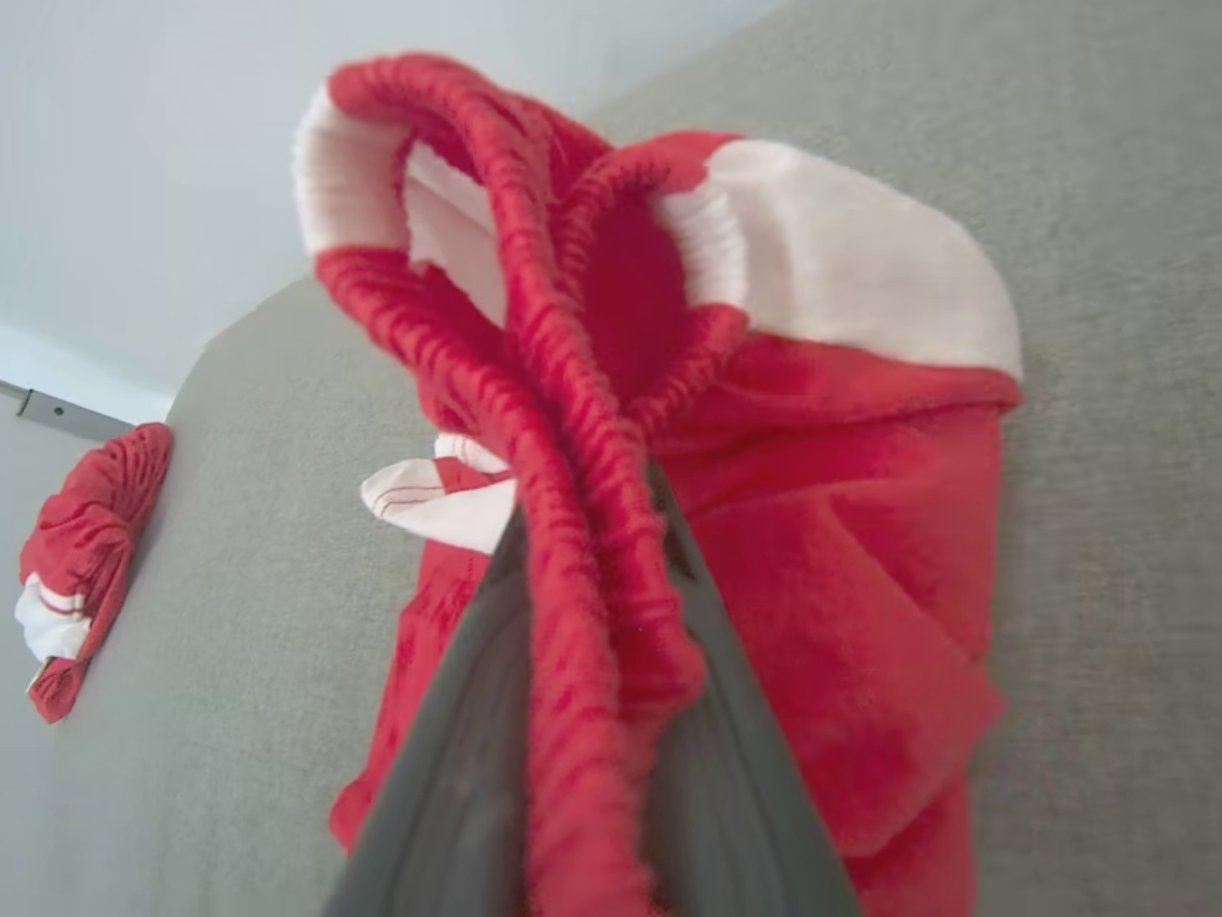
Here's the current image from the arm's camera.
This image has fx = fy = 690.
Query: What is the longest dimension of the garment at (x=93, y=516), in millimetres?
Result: 212 mm
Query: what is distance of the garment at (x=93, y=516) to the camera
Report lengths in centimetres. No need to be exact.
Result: 47 cm
